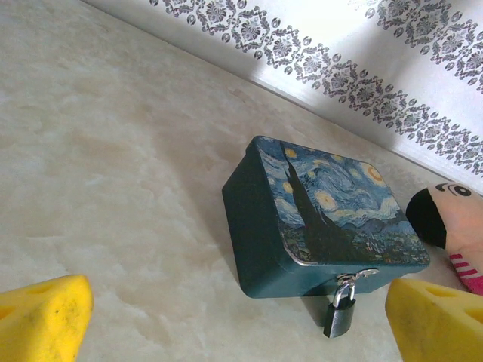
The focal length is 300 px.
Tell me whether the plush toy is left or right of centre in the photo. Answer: right
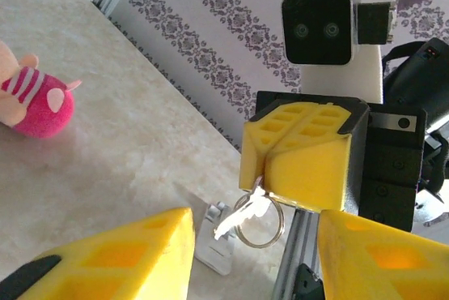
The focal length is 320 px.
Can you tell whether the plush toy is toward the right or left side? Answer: left
